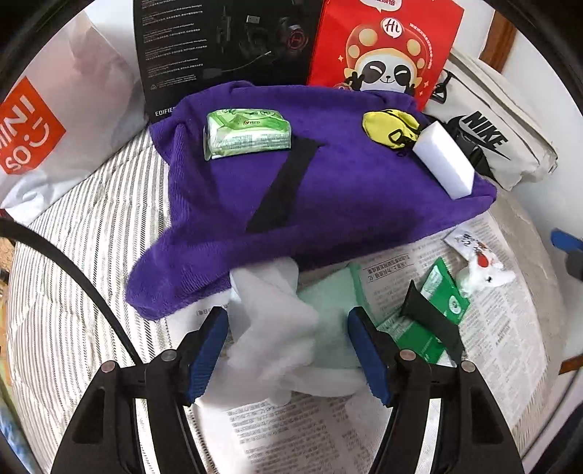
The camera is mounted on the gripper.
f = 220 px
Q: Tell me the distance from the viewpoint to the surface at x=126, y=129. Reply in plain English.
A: The depth is 18.4 cm.
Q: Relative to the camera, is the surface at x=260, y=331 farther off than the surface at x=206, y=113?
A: nope
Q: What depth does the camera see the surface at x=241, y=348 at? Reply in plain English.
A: 9.8 cm or so.
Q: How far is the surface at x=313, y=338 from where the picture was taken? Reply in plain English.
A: It's 10.7 cm away.
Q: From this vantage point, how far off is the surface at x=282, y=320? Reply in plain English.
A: It's roughly 10.0 cm from the lens.
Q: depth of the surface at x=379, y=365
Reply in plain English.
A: Around 7.2 cm.
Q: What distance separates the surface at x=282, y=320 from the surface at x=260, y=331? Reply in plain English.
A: Straight line: 1.2 cm.
